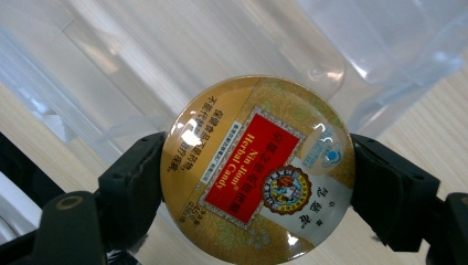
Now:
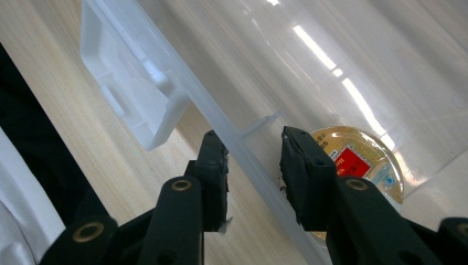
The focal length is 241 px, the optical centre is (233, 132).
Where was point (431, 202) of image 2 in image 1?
hidden
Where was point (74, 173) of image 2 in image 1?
[25, 161]
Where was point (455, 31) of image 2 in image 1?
[312, 14]
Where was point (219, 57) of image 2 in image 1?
[125, 54]
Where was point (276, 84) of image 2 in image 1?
[175, 72]
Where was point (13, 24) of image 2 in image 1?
out of view
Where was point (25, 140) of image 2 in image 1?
out of view
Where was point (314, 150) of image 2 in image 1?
on the gripper
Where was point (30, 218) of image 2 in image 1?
out of view
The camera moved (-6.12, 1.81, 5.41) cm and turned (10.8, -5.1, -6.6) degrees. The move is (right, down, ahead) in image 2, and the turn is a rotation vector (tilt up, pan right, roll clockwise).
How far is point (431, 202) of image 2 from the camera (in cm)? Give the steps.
In image 1: hidden, so can't triangulate
Depth ≈ 16.3 cm
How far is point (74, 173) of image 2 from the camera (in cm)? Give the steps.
In image 1: (25, 161)
Lens distortion: small
Without the rotation = (25, 161) rotated by (-10.8, 5.1, 6.6) degrees = (50, 182)
Shift in x = 50 − 74 = -24 px
Pixels from centre = 50 − 233 = -183 px
Depth = (focal length × move right − pixels from centre × move ahead) / shift = (241 × (-6.12) − (-183) × 5.41) / (-24) = (-1474.92 − (-990.03)) / (-24) = -484.89 / (-24) = 20.2 cm
